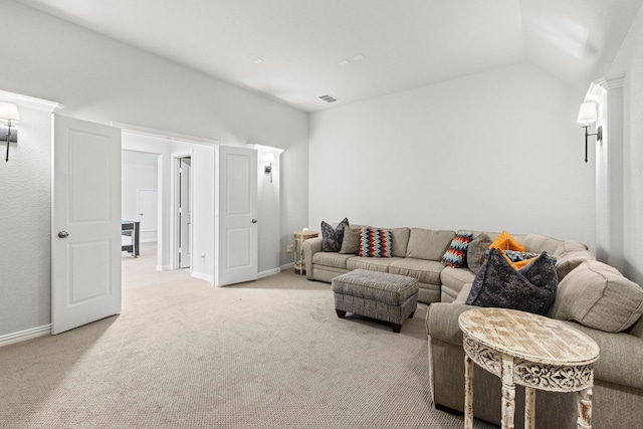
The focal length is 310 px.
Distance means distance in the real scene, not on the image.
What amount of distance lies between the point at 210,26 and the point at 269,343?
10.7ft

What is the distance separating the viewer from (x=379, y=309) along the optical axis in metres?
3.09

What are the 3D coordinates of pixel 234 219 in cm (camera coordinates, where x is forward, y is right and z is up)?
(480, -136, -8)

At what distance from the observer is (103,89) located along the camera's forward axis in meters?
3.43

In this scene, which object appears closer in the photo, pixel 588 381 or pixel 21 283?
pixel 588 381

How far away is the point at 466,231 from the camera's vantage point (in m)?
4.27

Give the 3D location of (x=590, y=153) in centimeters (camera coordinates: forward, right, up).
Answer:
(361, 316, 72)

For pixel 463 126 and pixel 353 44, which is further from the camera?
pixel 463 126

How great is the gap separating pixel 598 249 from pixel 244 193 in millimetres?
4509

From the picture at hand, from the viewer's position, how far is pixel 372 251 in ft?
15.5

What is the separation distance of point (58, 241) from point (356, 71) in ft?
13.2

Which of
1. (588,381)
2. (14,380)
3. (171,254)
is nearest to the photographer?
(588,381)

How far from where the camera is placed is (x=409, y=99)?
16.4 feet

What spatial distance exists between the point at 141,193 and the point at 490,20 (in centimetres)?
993

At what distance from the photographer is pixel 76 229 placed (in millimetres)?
3100

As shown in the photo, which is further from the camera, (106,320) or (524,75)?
(524,75)

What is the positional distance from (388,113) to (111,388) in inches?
197

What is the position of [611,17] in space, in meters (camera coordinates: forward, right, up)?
(2.17, 2.05, 1.39)

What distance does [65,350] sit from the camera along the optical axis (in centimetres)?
264

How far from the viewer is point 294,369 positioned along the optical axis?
2.35m

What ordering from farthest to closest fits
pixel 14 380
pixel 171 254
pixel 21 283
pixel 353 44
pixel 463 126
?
pixel 171 254, pixel 463 126, pixel 353 44, pixel 21 283, pixel 14 380

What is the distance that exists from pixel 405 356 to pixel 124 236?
835 centimetres

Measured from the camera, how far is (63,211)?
3.00 m
